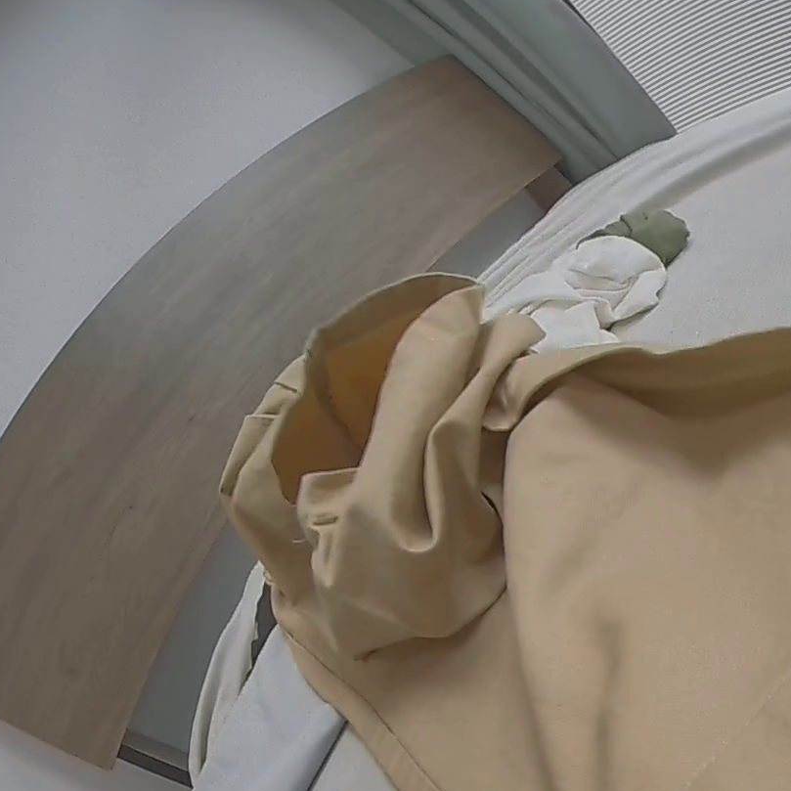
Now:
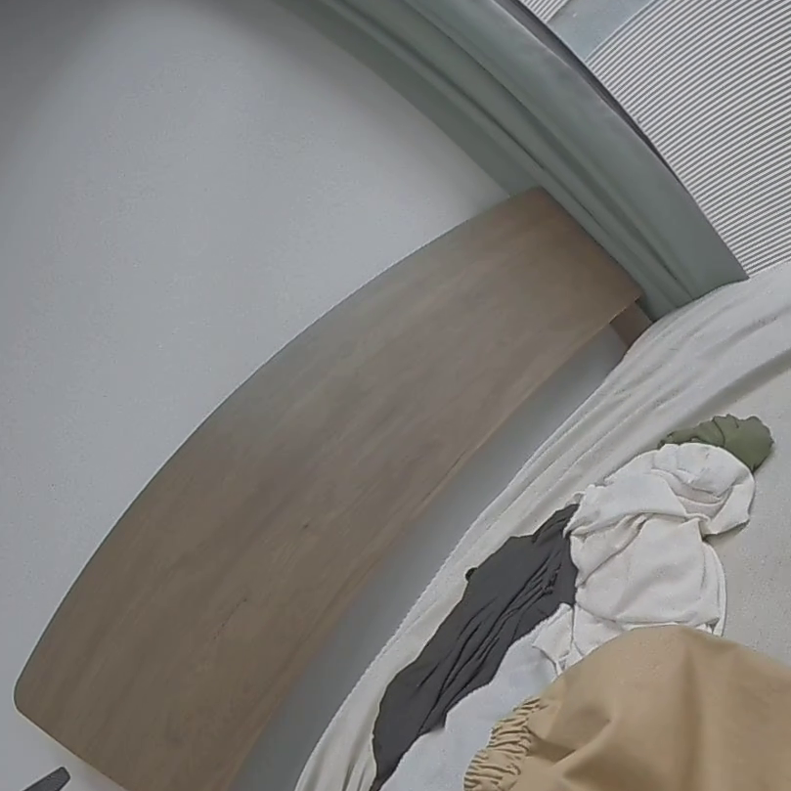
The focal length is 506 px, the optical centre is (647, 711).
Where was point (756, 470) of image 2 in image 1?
[669, 262]
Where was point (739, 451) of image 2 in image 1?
[648, 241]
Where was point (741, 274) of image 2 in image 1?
[671, 131]
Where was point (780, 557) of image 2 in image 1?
[692, 324]
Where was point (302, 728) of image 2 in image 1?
[206, 643]
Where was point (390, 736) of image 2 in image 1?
[266, 612]
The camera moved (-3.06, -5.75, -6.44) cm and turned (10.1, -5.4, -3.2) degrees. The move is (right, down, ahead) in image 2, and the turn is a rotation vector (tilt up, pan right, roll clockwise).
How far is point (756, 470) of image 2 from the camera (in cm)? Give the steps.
In image 1: (669, 262)
Lens distortion: too large to triangulate
Estimated depth ≈ 39.8 cm
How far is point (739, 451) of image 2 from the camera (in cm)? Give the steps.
In image 1: (648, 241)
Lens distortion: too large to triangulate
Estimated depth ≈ 39.4 cm
